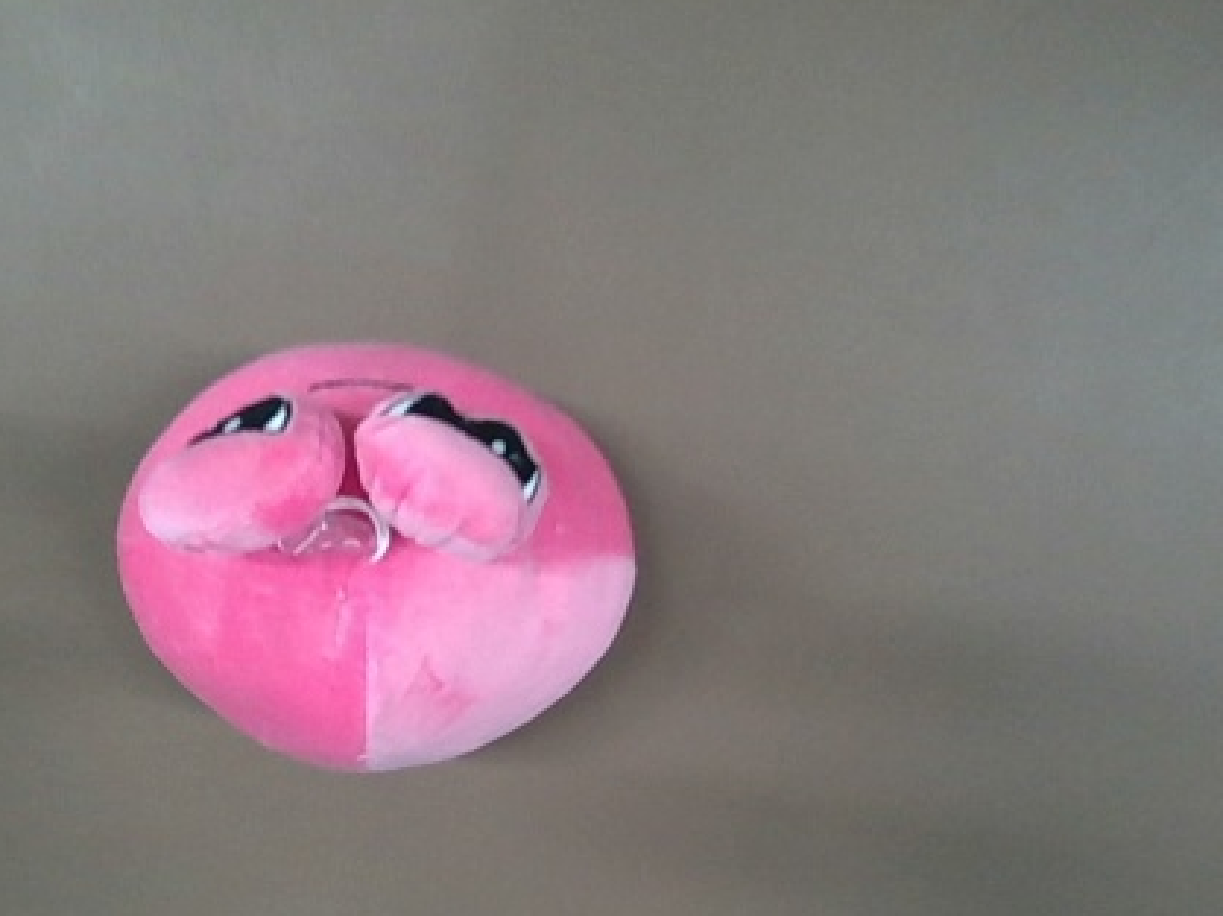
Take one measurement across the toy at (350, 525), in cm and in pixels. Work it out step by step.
Actual size ≈ 16.5 cm
Endpoints: (211, 386), (538, 713)
Size in the image = sqrt((538 - 211)^2 + (713 - 386)^2) = 462 px
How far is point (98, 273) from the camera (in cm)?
47.0
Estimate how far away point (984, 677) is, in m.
0.493
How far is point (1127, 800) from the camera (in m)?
0.504
